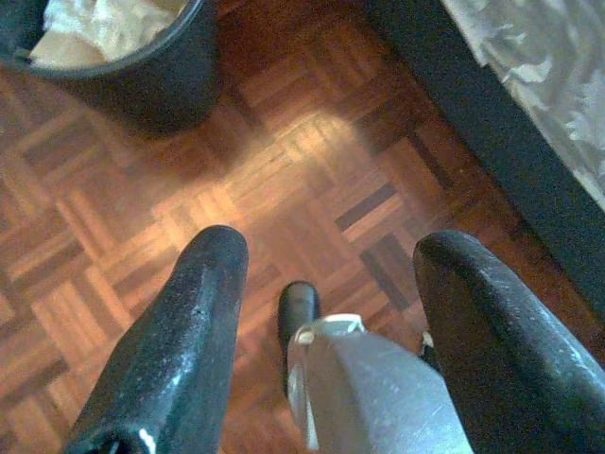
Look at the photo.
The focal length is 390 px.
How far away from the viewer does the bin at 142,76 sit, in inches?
It's about 16.1 inches away.

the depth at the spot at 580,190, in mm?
Close to 502 millimetres.

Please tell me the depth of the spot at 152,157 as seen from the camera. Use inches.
The camera is 26.3 inches from the spot at 152,157.

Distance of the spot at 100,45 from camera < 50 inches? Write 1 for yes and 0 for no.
1

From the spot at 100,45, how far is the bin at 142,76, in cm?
~16.8 centimetres

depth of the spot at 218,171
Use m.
It's about 0.671 metres away.

